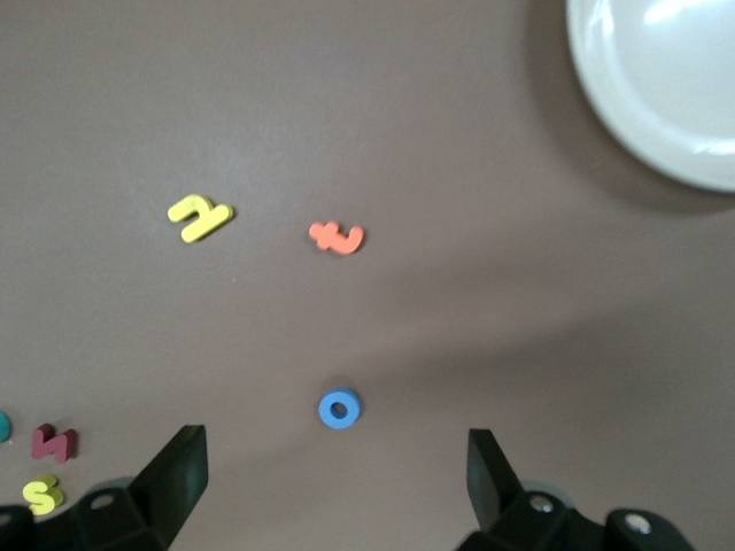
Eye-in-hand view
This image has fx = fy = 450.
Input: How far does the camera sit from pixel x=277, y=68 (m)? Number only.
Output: 0.258
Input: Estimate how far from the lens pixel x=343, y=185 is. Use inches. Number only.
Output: 10.4
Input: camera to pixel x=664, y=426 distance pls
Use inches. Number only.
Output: 10.7
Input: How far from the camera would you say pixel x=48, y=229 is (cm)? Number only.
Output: 28.1
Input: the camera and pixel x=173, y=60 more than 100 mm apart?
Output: yes
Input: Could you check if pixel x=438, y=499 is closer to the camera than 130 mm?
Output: no
